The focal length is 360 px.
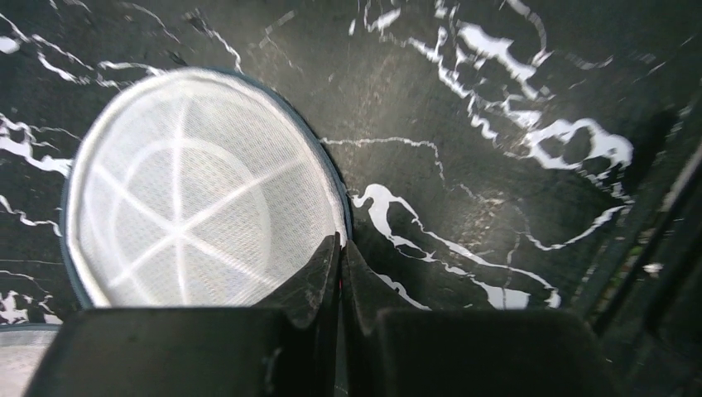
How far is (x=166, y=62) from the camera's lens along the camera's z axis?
188 mm

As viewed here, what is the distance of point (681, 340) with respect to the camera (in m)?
0.15

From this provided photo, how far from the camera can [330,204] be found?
17.3 cm

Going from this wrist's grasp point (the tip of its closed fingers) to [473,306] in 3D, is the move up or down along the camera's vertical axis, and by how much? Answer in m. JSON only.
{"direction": "down", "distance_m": 0.031}

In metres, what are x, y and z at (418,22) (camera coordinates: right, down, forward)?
(0.034, -0.083, 0.165)

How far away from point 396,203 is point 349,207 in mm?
23

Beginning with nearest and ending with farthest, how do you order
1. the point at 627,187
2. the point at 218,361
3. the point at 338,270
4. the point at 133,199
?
the point at 218,361 < the point at 338,270 < the point at 627,187 < the point at 133,199

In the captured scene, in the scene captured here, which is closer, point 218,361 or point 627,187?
point 218,361

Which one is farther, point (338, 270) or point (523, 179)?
point (523, 179)

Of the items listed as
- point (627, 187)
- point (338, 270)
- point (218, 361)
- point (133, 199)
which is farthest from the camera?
point (133, 199)

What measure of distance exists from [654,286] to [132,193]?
255mm

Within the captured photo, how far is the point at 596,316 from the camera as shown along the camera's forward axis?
16.0 cm

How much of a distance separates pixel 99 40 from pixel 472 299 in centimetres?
23.9

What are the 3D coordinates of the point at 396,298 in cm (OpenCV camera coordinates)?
(1.2, 2.3, 8.5)

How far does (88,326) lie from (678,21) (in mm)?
216

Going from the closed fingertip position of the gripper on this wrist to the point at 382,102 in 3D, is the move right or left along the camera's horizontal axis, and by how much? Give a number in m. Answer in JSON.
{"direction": "right", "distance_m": 0.020}

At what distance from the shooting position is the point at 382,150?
0.563ft

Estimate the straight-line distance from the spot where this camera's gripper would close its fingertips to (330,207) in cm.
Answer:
2.9

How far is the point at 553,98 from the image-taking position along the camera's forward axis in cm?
15.7

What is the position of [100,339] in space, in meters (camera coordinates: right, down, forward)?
(-0.022, 0.012, 0.031)

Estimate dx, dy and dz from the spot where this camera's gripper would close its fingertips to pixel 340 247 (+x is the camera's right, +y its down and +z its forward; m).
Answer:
(0.001, -0.002, -0.018)

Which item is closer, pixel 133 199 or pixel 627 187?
pixel 627 187

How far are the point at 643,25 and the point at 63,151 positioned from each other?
0.971 feet

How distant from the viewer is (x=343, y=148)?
0.17m

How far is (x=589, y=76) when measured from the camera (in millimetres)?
154

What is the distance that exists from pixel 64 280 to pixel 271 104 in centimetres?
16.4

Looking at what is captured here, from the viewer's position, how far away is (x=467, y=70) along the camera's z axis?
0.16 meters
